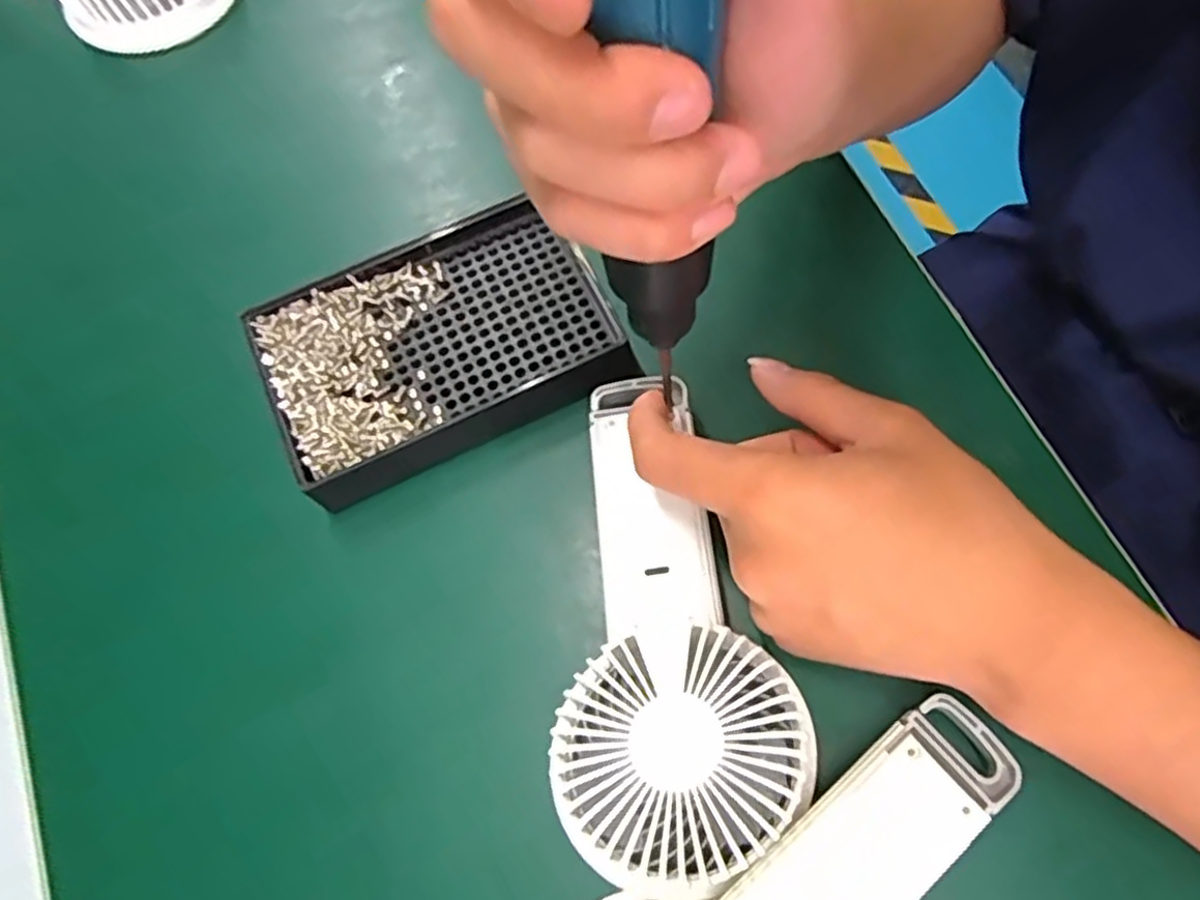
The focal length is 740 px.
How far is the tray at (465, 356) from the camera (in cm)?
30.9
